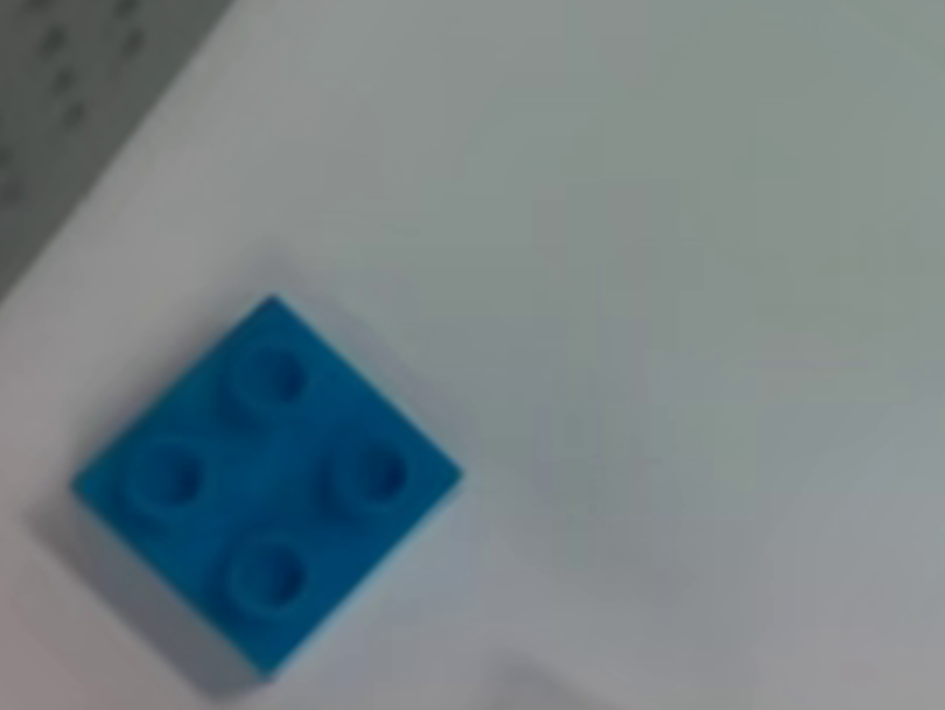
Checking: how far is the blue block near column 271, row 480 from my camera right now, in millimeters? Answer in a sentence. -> The blue block near column 271, row 480 appears at a camera distance of 241mm.
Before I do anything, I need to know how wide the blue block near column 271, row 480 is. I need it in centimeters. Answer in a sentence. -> The physical width of the blue block near column 271, row 480 comes out to 3cm.
